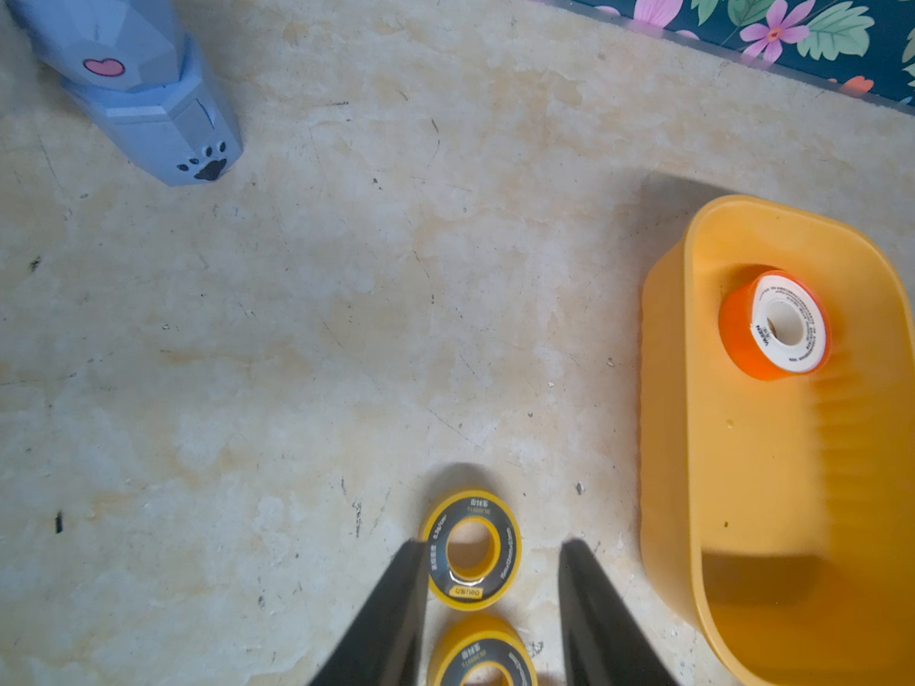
Question: how far to the black-and-yellow sealing tape spool at (480,643) from the fingertips
I need it in mm. Reply in plain English.
Answer: Distance from the claw tips to the black-and-yellow sealing tape spool at (480,643) is estimated at 138 millimetres.

Question: Is the yellow box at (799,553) at a distance of less than 400 millimetres from the tips of the gripper fingers?
Answer: Yes

Question: Find the left/right offset of the small blue plastic figurine relative to the tips of the gripper. I need it in mm. Reply in plain English.
Answer: The TCP must translate sideways to align with the small blue plastic figurine, by 160 millimetres to the left.

Question: what is distance of the small blue plastic figurine to the camera
I need it in mm. Reply in plain English.
Answer: Relative to the camera, the small blue plastic figurine sits at a depth of 160 millimetres.

Question: wrist camera: gripper needs up or down to point at the small blue plastic figurine? Reply in plain English.
Answer: From the wrist cam's viewpoint, getting the tool on the small blue plastic figurine means going up.

